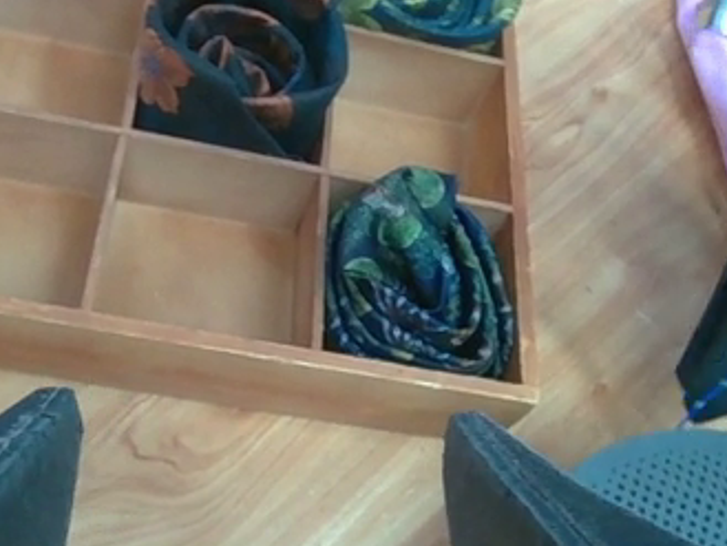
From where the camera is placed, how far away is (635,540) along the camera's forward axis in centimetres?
9.6

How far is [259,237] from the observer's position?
0.423m

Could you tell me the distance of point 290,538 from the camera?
1.190 feet

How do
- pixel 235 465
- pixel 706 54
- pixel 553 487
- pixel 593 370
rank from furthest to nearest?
pixel 706 54 > pixel 593 370 > pixel 235 465 > pixel 553 487

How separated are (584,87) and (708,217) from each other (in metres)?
0.097

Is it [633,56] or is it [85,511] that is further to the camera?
[633,56]

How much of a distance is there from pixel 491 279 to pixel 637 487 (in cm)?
10.1

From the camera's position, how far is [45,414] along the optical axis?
5.04 inches

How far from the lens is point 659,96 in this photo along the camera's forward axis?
0.556 meters

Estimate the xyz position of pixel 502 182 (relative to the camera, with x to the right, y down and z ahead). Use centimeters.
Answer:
(6.0, -4.0, 43.2)

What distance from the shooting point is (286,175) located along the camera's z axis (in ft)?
1.293

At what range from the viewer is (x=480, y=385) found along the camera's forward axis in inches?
14.40

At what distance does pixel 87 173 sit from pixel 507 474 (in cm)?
31.6

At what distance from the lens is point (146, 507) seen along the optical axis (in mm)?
351

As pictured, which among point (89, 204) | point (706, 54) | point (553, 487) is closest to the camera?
point (553, 487)

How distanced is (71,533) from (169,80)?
0.578 ft

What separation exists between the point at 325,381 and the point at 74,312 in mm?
97

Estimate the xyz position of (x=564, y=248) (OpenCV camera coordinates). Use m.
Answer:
(0.097, -0.011, 0.479)

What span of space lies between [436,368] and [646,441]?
79 mm

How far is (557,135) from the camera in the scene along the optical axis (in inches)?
20.31

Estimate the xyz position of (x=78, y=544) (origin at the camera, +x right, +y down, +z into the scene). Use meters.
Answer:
(-0.104, 0.099, 0.336)

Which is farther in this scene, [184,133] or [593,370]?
[593,370]

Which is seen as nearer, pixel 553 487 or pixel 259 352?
pixel 553 487
